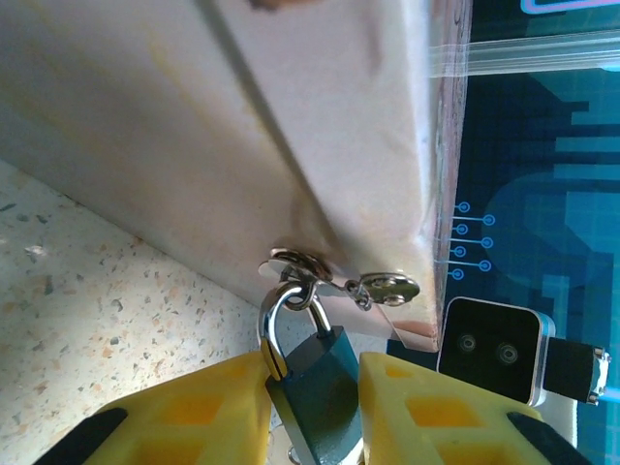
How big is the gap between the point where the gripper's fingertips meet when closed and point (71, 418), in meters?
0.066

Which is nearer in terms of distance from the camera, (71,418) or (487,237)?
(71,418)

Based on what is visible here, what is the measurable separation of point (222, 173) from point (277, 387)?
0.157 feet

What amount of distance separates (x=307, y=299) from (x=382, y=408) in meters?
0.030

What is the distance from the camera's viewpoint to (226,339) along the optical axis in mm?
163

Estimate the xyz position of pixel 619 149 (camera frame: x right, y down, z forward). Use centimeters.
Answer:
(45.9, -12.2, 55.3)

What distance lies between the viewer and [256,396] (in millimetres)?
74

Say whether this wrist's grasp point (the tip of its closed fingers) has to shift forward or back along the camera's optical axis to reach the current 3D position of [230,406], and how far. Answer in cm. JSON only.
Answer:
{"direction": "back", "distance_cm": 2.7}

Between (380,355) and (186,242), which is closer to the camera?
(380,355)

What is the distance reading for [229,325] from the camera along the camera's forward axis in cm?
16.4

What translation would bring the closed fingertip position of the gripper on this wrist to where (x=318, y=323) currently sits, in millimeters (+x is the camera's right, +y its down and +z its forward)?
(1, -12, 0)

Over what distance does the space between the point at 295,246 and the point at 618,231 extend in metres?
0.638

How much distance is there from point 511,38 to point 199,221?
2.250ft

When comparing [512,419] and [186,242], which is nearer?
[512,419]

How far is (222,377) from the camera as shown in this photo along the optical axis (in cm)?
7.6

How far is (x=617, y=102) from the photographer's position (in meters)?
0.563

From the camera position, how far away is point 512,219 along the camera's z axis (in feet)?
1.937

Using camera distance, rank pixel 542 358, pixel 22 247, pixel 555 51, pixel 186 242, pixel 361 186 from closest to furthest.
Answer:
1. pixel 361 186
2. pixel 22 247
3. pixel 186 242
4. pixel 542 358
5. pixel 555 51

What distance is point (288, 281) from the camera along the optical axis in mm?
88

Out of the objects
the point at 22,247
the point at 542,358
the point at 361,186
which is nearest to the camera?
the point at 361,186

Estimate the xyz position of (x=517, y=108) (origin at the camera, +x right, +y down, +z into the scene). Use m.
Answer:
(0.341, -0.203, 0.613)

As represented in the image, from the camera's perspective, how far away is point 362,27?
0.031 m

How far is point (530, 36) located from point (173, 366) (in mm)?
696

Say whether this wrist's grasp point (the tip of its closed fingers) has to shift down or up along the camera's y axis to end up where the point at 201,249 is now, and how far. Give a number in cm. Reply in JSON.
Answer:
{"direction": "up", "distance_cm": 2.9}

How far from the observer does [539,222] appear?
576 mm

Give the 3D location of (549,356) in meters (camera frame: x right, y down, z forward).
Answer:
(0.102, 0.053, 0.158)

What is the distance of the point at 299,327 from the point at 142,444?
0.162 meters
